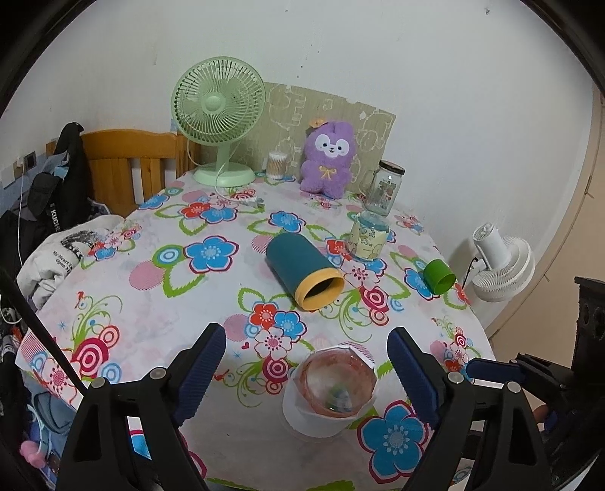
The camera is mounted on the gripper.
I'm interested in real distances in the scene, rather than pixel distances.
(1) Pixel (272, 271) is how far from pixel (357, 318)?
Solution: roughly 5.5 inches
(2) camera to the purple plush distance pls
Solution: roughly 22.2 inches
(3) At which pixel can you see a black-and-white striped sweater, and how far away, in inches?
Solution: not in this picture
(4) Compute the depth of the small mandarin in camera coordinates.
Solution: not in frame
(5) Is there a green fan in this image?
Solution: yes
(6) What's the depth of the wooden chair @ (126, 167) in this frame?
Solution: roughly 24.5 inches
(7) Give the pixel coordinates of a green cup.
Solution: (439, 278)
